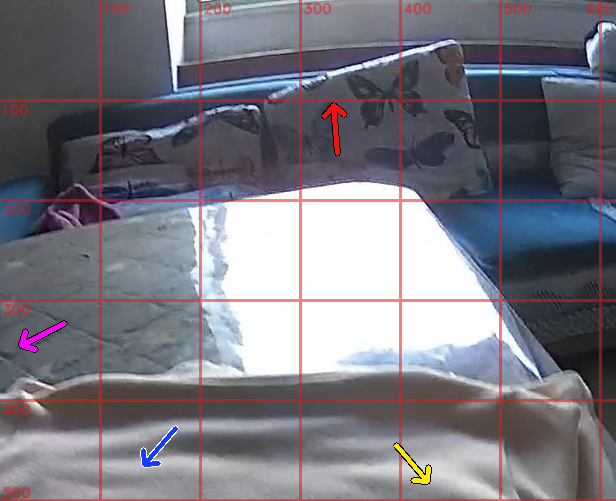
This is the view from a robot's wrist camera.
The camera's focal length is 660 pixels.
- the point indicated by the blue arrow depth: 9.2 inches
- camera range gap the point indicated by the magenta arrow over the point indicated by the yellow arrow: 8.3 inches
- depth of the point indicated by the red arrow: 74.4 inches
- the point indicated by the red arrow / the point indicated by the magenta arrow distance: 61.7 inches
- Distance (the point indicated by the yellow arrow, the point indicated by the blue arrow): 4.2 inches
